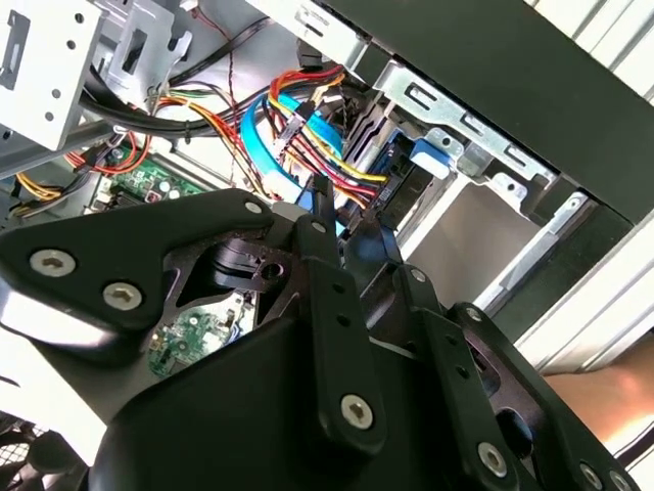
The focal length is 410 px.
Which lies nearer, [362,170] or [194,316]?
[362,170]

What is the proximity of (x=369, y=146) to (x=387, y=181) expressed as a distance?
2.0 cm

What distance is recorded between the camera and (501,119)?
149 mm

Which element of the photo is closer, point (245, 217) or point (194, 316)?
point (245, 217)

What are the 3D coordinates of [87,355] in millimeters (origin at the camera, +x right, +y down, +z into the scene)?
(-38, 18, 64)

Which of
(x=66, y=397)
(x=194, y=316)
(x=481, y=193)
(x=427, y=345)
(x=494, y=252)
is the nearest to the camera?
(x=66, y=397)

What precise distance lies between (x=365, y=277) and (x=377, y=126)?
106 millimetres

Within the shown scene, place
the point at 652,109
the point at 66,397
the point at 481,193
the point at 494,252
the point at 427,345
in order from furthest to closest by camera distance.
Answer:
the point at 481,193 → the point at 494,252 → the point at 652,109 → the point at 427,345 → the point at 66,397

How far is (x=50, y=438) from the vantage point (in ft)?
1.079

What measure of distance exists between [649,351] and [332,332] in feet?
1.558

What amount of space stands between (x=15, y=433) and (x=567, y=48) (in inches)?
17.99

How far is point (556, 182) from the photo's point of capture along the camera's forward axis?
0.163 meters

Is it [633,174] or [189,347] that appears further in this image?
[189,347]

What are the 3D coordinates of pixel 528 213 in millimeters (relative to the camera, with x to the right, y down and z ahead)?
(86, -13, 171)

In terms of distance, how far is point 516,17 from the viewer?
0.442 ft

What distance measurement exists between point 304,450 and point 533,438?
0.197 ft

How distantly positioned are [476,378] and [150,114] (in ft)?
0.829

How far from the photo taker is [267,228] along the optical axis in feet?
0.357

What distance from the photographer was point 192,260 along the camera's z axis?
0.093m

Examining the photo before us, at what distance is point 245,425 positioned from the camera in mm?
62

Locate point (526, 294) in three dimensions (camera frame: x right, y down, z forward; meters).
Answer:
(0.090, 0.023, 0.179)

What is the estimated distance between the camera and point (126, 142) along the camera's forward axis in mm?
314

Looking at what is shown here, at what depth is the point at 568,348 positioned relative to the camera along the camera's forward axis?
16.21 inches
